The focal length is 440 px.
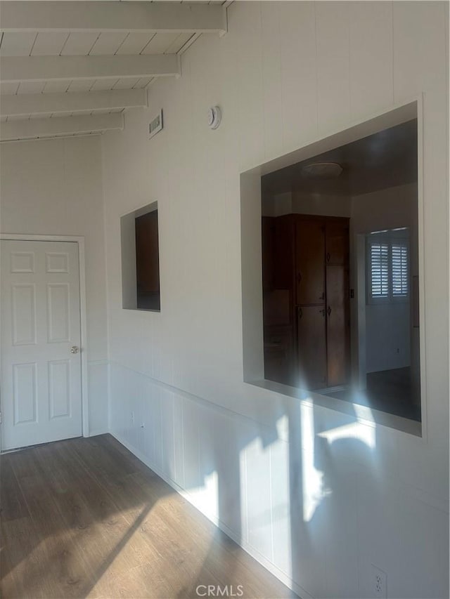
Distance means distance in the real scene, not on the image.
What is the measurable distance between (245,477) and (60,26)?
8.93 ft

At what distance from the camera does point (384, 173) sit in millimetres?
4500

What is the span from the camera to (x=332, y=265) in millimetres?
5547

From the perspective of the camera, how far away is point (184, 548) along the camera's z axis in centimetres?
264

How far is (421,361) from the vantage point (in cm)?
158

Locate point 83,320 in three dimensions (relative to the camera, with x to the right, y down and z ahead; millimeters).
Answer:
(-1531, 228, 4742)

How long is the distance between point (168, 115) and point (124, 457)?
10.0ft

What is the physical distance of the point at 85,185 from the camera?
4742 mm

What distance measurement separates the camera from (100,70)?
2.99 metres

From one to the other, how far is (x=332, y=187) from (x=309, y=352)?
6.50 ft

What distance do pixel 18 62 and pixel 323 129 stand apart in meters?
2.17

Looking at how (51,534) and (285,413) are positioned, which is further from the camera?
(51,534)

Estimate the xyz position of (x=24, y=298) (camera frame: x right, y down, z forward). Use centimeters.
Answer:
(-203, -1, 443)

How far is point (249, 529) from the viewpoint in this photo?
2578 millimetres

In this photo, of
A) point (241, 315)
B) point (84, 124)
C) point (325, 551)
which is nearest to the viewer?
point (325, 551)

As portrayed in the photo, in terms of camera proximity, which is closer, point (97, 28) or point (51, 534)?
point (97, 28)

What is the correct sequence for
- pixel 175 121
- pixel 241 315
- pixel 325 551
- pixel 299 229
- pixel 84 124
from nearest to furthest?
pixel 325 551 → pixel 241 315 → pixel 175 121 → pixel 84 124 → pixel 299 229

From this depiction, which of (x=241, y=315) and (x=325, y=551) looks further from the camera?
(x=241, y=315)

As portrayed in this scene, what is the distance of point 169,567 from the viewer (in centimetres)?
247

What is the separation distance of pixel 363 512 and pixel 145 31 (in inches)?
108

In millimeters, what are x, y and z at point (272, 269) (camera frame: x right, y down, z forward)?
(587, -374, 5430)

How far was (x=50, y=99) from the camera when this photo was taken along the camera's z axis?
11.5 feet

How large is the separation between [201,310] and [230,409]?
0.69 meters
